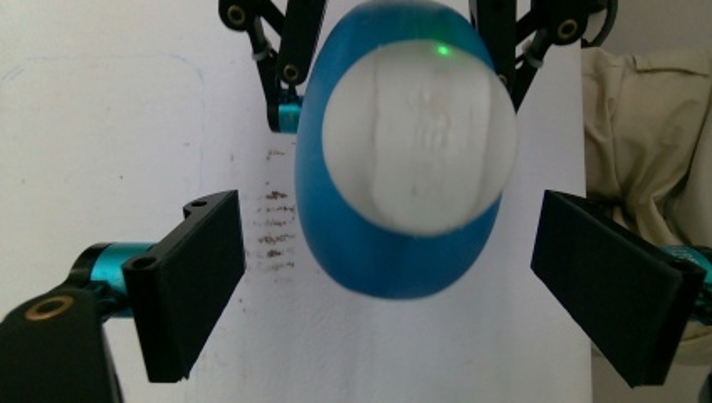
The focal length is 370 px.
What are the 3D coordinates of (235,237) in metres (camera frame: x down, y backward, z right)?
(0.010, -0.103, -0.034)

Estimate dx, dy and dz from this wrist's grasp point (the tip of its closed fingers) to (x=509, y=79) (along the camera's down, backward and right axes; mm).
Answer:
(-48, -6, 41)

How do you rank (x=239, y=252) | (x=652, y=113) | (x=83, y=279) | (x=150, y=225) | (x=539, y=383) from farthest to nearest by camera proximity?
(x=652, y=113) → (x=150, y=225) → (x=539, y=383) → (x=239, y=252) → (x=83, y=279)

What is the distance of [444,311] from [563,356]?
3.70 inches

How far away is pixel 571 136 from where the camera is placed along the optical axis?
28.0 centimetres

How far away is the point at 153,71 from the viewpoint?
0.300m

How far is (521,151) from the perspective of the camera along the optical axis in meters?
0.282

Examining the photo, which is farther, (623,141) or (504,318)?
(623,141)

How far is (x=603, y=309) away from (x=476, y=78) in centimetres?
5.9

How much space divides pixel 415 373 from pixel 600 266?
0.226 m

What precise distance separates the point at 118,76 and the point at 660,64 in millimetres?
536

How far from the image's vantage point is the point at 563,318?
0.893ft

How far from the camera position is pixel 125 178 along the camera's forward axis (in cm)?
29.6

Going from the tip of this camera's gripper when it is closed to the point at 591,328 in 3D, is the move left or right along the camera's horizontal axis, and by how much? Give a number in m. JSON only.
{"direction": "right", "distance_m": 0.045}

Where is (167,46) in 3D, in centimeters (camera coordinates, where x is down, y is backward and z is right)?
(-13.0, -30.1, -15.8)

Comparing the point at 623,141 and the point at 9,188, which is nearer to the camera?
the point at 9,188

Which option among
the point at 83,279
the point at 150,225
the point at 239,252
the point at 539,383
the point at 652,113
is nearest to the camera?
the point at 83,279

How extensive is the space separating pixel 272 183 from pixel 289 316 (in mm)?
104

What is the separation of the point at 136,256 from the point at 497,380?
0.912 feet

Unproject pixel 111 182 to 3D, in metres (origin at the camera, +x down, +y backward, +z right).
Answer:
(-0.016, -0.296, -0.200)

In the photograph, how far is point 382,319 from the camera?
0.278 meters

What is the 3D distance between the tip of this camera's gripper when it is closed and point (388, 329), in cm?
18.8

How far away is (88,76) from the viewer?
0.994ft

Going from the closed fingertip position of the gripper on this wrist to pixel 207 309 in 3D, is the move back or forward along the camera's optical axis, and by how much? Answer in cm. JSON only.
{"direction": "back", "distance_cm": 3.0}

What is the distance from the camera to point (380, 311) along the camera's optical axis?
0.279m

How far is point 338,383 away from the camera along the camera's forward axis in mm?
277

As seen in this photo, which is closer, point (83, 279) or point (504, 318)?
point (83, 279)
